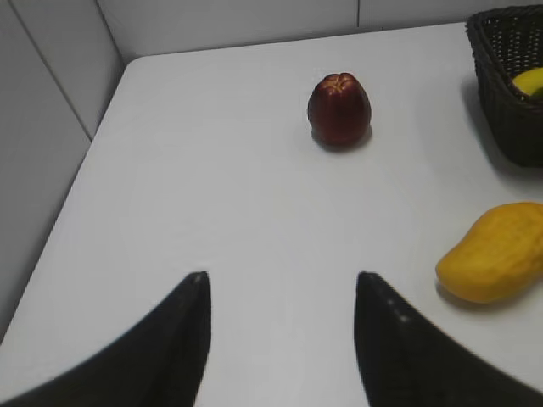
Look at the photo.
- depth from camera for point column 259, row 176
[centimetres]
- 49.0 cm.
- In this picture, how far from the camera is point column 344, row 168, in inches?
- 19.3 in.
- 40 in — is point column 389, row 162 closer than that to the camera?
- Yep.
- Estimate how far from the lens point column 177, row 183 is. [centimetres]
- 48.8 cm.
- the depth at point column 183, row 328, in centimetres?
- 9.2 cm.
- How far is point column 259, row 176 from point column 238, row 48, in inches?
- 12.0 in.
